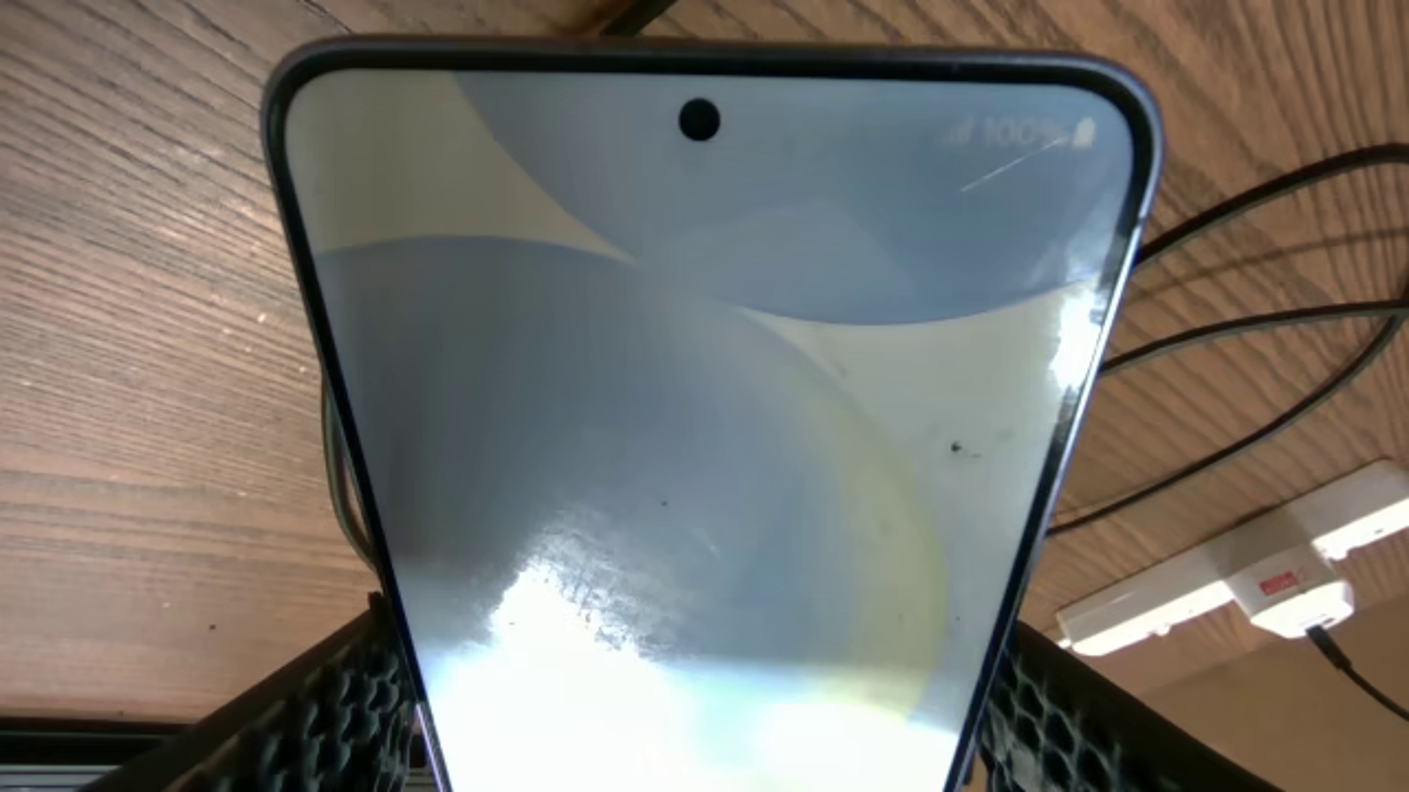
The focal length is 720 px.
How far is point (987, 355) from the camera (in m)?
0.068
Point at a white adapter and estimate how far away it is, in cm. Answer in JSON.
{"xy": [1260, 568], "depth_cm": 40.1}
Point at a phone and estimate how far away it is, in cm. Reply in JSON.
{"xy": [712, 276], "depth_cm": 6.7}
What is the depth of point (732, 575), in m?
0.081
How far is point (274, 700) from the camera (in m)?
0.067
